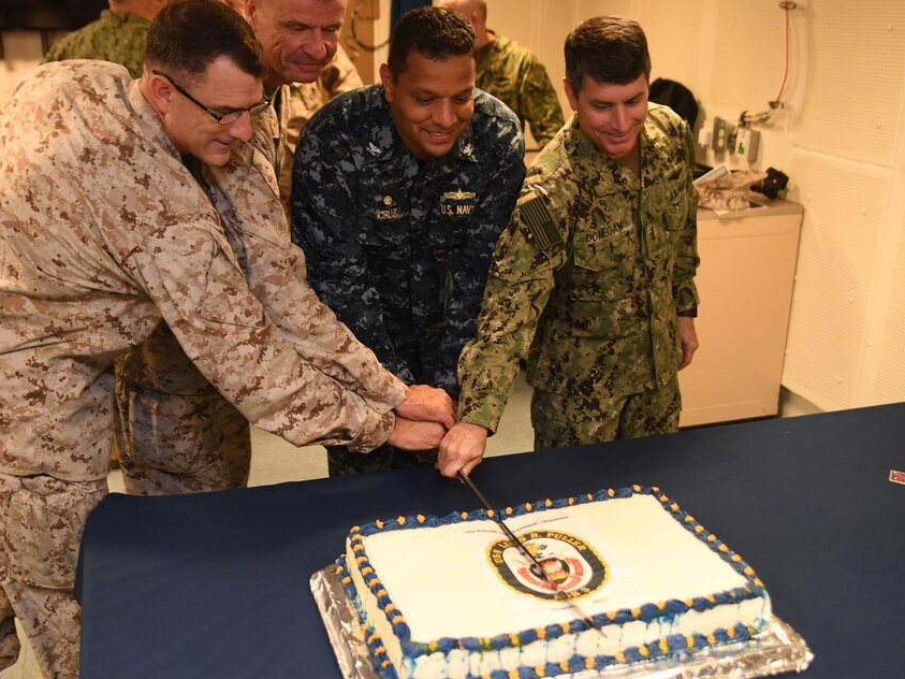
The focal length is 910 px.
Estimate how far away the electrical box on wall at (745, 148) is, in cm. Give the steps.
Edge pixels: (746, 128), (746, 164)
Real span ≈ 15.4 cm
Span in the image = 164 − 128 = 36 px
Distance from the camera = focal length × real span ÷ span in the image = 910 × 15.4 ÷ 36 = 389.3 cm
